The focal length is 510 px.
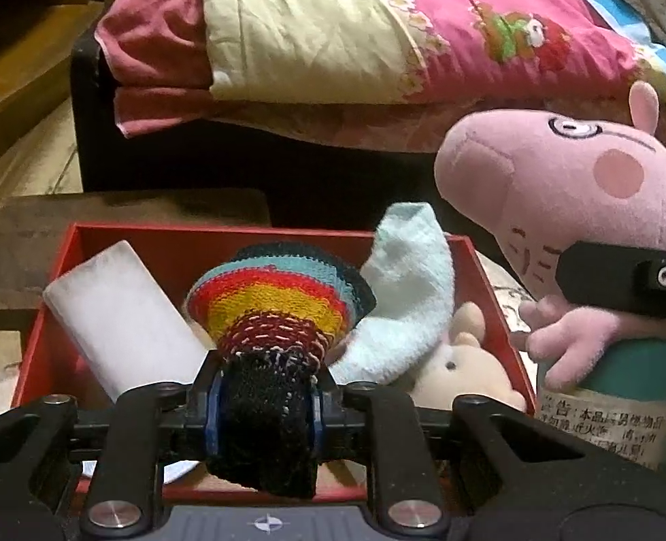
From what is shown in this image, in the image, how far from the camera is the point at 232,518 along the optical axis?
61 mm

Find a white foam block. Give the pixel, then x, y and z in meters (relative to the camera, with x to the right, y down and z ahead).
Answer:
(125,325), at (-0.110, 0.030, 0.255)

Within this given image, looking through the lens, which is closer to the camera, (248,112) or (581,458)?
(581,458)

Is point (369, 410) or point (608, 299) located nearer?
point (369, 410)

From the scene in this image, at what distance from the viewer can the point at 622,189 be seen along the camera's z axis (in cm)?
13.8

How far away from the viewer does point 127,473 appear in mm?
68

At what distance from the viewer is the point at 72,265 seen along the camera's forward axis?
0.293 meters

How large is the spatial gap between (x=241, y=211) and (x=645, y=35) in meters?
0.535

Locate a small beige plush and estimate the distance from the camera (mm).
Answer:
(466, 366), 287 mm

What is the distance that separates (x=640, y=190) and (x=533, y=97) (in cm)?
36.2

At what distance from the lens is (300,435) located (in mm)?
99

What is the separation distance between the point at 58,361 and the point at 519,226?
0.253 meters

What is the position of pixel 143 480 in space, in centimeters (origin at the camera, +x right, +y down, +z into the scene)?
(-2.7, 3.1, 6.7)

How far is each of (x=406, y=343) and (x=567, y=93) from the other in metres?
0.338

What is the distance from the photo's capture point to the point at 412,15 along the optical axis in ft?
1.315

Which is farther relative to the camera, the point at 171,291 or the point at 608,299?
the point at 171,291

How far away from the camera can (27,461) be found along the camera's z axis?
0.066 meters

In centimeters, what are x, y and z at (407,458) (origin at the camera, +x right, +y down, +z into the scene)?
(1.2, 3.0, 7.7)

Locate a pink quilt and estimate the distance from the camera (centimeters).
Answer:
(411,6), 40.3 centimeters

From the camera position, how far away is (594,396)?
128 millimetres

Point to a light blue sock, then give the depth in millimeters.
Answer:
(405, 298), 307 millimeters

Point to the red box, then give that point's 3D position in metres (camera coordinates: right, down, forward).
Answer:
[200, 243], at (-0.087, -0.017, 0.328)
